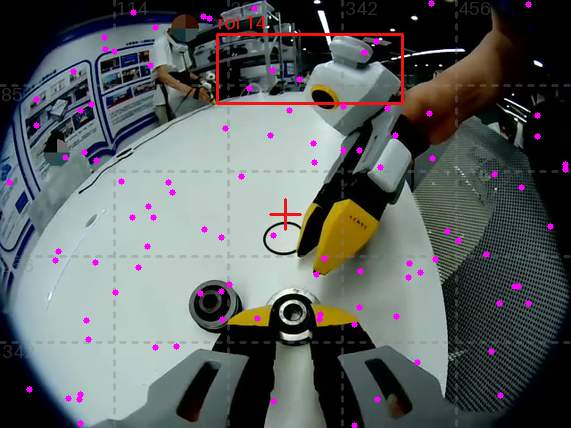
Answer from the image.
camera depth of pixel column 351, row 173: 16.3 cm
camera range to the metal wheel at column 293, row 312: 12.5 cm
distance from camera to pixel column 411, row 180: 26.4 cm
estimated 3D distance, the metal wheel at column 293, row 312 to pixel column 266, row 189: 17.5 cm
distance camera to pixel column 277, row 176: 28.0 cm
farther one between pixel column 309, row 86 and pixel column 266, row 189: Pixel column 266, row 189
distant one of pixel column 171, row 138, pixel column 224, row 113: Pixel column 224, row 113
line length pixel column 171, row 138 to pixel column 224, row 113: 29.4 cm
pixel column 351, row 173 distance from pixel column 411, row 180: 18.0 cm
